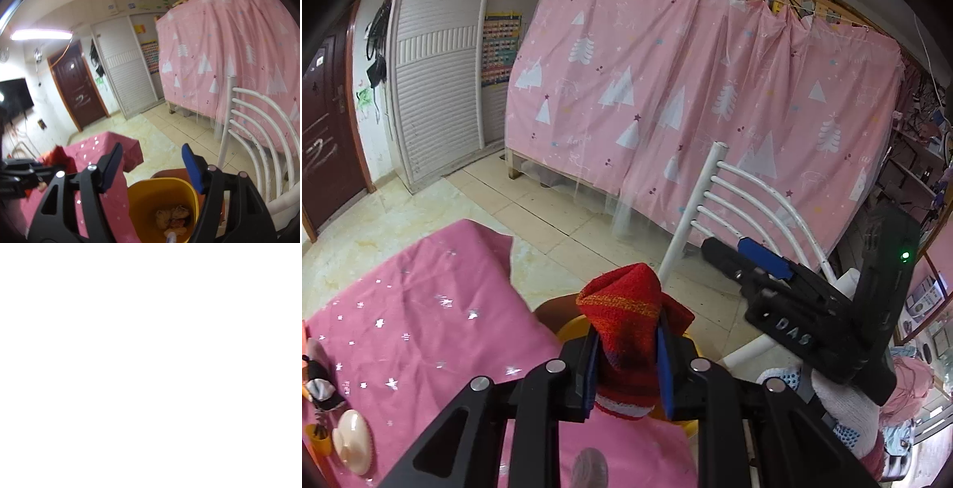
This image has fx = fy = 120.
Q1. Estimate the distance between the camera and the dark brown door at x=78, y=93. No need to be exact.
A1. Looks like 7 feet.

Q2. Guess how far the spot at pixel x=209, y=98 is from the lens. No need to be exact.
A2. It's about 3 feet away.

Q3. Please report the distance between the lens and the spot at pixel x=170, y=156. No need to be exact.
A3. About 4 feet from the camera.

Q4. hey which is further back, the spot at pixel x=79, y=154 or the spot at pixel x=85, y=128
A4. The spot at pixel x=85, y=128 is the more distant one.

